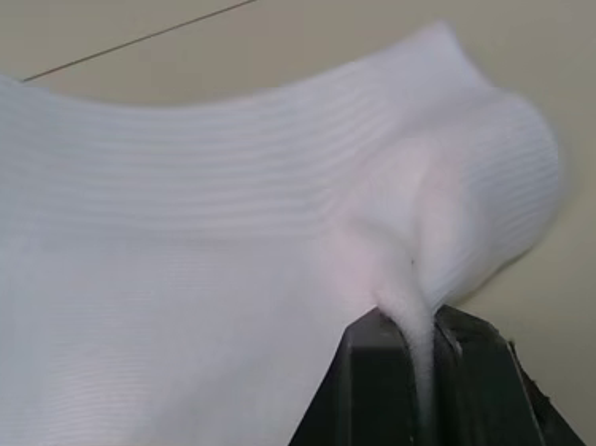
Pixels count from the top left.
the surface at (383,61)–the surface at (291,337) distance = 7.2 cm
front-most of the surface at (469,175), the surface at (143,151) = the surface at (469,175)
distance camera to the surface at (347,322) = 10.2 cm
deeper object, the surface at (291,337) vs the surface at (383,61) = the surface at (383,61)
